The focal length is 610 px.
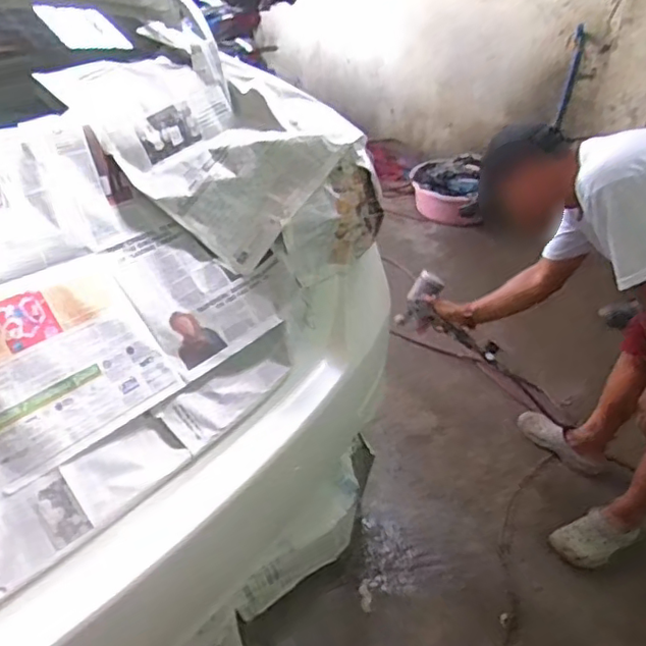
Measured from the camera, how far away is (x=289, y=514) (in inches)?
56.28

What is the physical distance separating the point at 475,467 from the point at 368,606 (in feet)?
1.710

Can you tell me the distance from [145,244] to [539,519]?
4.468 ft

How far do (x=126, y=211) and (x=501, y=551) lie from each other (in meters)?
1.381

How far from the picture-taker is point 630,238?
1201 millimetres

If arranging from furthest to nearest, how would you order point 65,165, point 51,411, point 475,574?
1. point 475,574
2. point 65,165
3. point 51,411

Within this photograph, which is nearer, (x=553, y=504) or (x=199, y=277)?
(x=199, y=277)

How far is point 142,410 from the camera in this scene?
98.9 centimetres

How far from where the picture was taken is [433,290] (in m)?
1.730

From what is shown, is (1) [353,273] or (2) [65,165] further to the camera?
(1) [353,273]

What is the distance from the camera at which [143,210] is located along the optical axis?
1102 millimetres

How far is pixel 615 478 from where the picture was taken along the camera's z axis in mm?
1761

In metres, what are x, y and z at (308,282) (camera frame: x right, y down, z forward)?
(-0.029, -0.079, 1.204)

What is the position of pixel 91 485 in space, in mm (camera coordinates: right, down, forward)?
(-344, 241, 905)

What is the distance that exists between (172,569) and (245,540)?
16.8 cm

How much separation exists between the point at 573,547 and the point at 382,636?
0.531 metres

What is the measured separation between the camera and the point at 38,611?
0.902 m

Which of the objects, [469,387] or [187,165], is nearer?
[187,165]

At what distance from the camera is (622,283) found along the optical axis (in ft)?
4.064

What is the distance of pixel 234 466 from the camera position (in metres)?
1.154

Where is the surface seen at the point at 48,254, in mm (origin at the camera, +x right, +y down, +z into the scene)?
(-426, -107, 946)

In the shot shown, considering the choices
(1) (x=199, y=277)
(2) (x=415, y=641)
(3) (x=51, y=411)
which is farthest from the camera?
(2) (x=415, y=641)

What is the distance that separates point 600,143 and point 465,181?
1.625 meters
